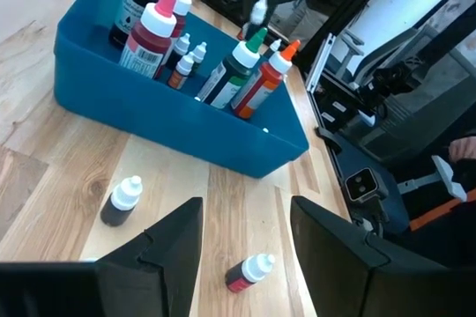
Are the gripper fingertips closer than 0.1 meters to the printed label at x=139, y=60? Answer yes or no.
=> no
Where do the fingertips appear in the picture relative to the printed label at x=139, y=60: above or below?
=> below
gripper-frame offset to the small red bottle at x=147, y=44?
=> left: 0.077 meters, up: 0.067 meters, forward: 0.172 meters
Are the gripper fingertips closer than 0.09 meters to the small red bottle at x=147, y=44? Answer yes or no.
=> no
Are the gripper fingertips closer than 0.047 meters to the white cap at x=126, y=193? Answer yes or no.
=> no
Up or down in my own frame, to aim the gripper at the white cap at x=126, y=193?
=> down
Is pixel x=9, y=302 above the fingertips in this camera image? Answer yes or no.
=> no
